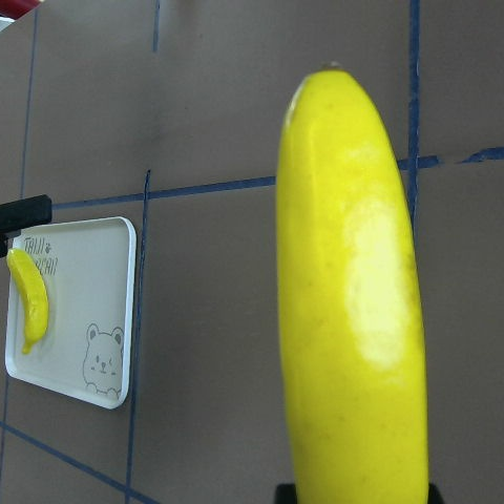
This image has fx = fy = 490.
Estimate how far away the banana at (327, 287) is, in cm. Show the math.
Physical size ≈ 3.4 cm
Edges: (278, 290), (416, 283)
Apparent size = sqrt((416 - 278)^2 + (290 - 283)^2) = 138 px
Depth = focal length * physical size / apparent size = 490 * 3.4 / 138 = 12.1 cm
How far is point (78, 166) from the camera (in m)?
0.792
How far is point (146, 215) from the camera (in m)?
0.669
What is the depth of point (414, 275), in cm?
12.1
